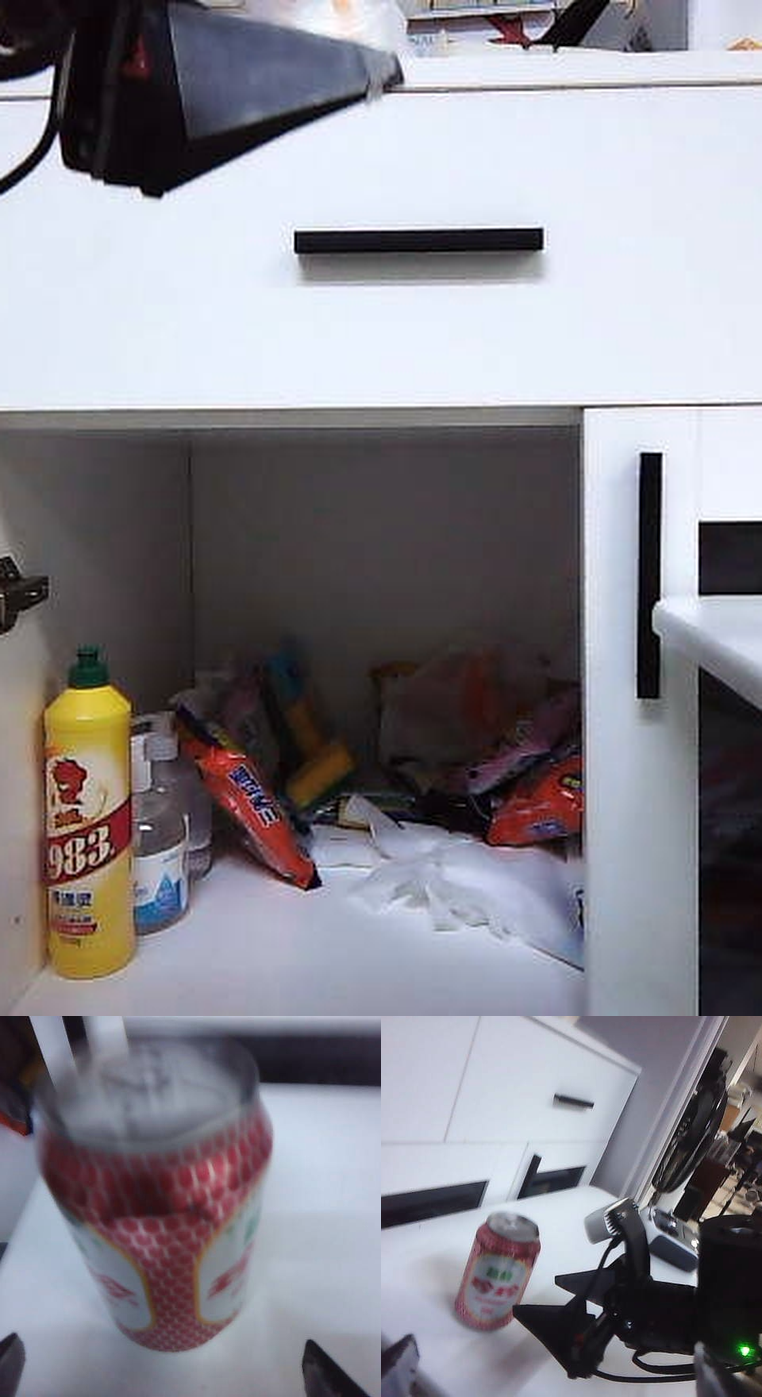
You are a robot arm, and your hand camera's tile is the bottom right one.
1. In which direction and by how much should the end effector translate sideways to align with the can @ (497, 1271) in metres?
Left by 0.078 m
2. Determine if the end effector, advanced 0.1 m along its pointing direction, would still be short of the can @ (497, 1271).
Yes
